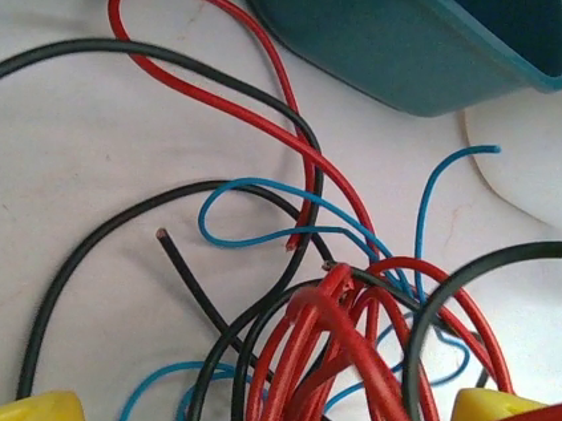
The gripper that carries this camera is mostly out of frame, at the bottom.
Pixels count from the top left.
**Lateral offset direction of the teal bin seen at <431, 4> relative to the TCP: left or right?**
right

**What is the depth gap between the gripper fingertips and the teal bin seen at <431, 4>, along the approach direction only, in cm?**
10.2 centimeters

